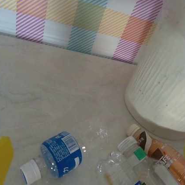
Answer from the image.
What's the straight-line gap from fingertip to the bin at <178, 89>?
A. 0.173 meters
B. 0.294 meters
B
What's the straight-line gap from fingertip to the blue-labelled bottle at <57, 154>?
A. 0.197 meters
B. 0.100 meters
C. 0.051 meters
A
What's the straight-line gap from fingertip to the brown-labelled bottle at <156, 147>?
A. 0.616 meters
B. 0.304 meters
B
